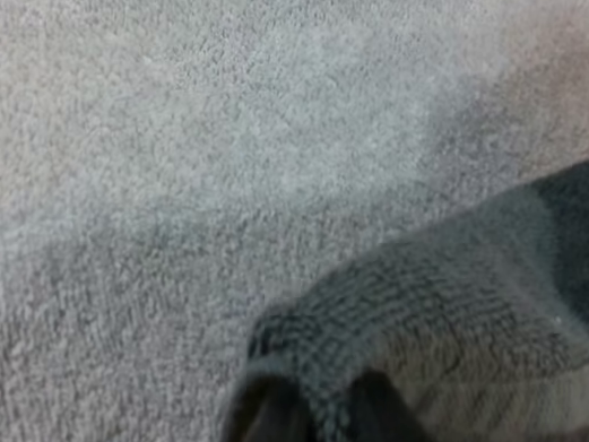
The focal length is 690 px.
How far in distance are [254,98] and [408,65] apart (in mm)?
73

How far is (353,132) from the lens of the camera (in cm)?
24.6

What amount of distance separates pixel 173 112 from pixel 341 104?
64mm

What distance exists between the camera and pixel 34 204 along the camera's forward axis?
7.45 inches

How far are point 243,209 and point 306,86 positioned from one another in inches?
2.16

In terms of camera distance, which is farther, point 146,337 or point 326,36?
point 326,36

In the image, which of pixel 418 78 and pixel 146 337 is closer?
pixel 146 337

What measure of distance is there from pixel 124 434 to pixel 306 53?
0.464 feet

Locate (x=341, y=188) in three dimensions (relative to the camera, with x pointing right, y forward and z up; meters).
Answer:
(0.016, 0.238, 0.011)

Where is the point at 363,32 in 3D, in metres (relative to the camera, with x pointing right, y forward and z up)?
(0.026, 0.263, 0.071)

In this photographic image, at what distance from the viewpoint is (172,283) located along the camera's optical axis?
197mm

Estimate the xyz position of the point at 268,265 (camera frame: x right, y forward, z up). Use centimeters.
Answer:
(-0.8, 21.4, -1.4)

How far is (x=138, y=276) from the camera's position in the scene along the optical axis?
19.4 centimetres

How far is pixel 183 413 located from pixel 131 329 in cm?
2.7

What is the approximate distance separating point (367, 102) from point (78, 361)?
5.38 inches

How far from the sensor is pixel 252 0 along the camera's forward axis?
243 mm

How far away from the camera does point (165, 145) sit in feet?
0.689

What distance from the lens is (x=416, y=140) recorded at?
0.262m

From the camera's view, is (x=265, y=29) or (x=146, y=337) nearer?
(x=146, y=337)

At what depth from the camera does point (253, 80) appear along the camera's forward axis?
0.232m

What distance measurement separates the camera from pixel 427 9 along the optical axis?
287 millimetres
